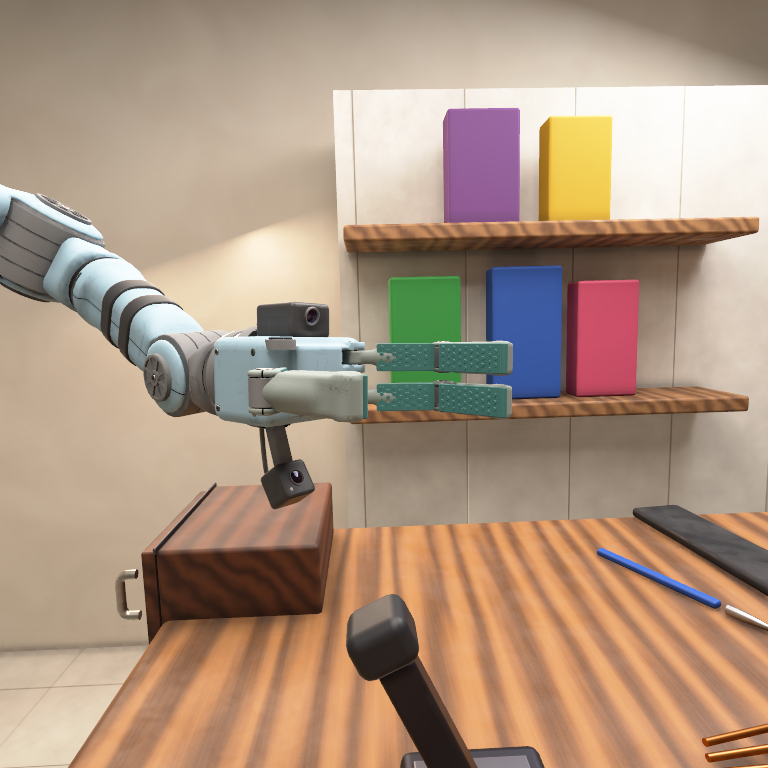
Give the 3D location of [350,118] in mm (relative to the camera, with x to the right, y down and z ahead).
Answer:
(-89, -706, 1394)

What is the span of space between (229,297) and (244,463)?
558 mm

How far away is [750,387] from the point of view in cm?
152.3

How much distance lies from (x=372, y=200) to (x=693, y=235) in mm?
813

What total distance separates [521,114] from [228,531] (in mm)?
1299

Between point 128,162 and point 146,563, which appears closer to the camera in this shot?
point 146,563

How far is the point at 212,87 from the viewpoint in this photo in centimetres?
163.3

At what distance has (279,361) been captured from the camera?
11.64 inches

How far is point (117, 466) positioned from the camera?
176.4 cm

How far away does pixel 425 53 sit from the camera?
64.73 inches

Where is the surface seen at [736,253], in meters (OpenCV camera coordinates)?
(0.992, -0.367, 1.475)

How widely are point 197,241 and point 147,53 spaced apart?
57.9cm

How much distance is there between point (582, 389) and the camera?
1.362 meters

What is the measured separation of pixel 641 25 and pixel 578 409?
4.238 ft

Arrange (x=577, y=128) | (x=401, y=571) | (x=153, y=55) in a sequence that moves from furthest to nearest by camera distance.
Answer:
(x=153, y=55) → (x=577, y=128) → (x=401, y=571)

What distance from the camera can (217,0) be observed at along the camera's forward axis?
160.4cm

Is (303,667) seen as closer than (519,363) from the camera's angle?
Yes

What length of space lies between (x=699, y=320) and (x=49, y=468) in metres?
2.091

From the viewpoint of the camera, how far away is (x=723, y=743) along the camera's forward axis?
444mm

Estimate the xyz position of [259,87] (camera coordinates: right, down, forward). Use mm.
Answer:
(-389, -927, 1638)

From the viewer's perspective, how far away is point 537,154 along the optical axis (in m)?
1.423

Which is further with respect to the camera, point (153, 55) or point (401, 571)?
point (153, 55)

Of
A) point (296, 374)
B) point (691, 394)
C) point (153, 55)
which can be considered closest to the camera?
point (296, 374)
